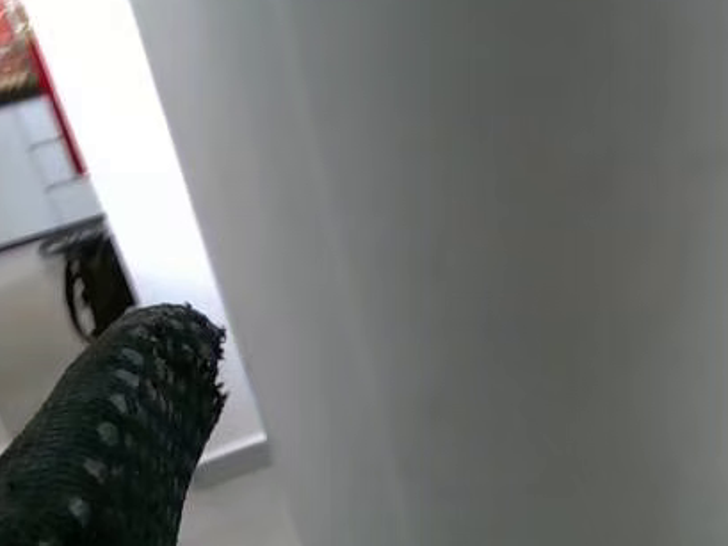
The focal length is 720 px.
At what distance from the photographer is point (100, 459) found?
63 mm

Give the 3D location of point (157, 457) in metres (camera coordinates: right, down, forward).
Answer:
(-0.020, 0.018, 0.069)

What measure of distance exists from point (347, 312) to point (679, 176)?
0.068 ft

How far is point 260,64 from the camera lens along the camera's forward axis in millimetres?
40

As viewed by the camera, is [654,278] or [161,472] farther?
[161,472]

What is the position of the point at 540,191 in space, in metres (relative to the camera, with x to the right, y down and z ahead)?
(0.010, -0.005, 0.041)

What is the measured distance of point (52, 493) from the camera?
60 millimetres

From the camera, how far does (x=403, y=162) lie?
1.60 inches

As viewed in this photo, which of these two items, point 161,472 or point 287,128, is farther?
point 161,472

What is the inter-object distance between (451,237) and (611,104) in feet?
0.036

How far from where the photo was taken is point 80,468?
0.061 m

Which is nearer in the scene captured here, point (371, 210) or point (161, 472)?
point (371, 210)

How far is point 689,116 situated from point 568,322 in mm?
13

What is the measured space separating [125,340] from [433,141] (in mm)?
52

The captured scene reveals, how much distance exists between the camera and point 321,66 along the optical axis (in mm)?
39

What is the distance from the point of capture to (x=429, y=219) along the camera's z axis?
42mm

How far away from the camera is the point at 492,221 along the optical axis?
0.137ft

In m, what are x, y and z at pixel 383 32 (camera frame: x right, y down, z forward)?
(0.001, -0.013, 0.038)

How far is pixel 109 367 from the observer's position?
0.075m
